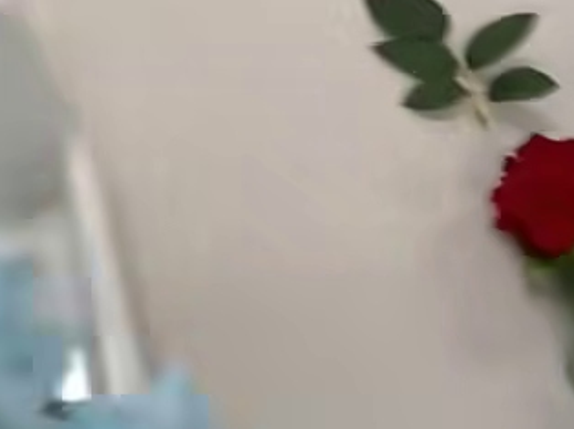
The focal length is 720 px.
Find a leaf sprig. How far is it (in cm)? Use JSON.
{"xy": [415, 33], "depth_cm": 50.0}
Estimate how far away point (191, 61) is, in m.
0.45
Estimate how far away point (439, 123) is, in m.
0.46
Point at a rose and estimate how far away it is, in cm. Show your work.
Pixel: (547, 199)
Edges: (562, 254), (573, 140)
Apparent span = √((573 - 562)² + (254 - 140)²) = 115 px
True span ≈ 6.1 cm
Depth = focal length × true span / apparent span = 720 × 6.1 / 115 = 38.2 cm
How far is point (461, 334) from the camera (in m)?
0.37
